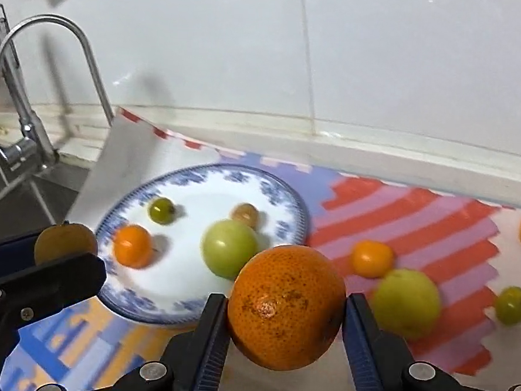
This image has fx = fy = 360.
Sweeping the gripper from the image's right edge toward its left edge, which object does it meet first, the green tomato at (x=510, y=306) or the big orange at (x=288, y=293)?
the green tomato
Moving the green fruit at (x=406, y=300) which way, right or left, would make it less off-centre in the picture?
left
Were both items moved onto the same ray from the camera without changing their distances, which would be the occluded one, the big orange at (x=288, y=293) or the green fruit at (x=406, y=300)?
the green fruit
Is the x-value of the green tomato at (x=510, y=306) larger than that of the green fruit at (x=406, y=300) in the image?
yes
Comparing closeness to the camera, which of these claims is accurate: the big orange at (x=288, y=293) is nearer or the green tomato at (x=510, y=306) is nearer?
the big orange is nearer
